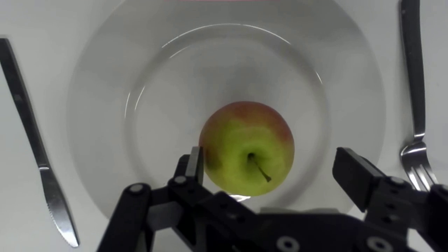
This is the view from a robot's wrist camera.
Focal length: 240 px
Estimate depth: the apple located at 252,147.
148 millimetres

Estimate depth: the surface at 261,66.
199 millimetres

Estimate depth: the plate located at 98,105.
191 millimetres

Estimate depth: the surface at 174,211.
108 millimetres

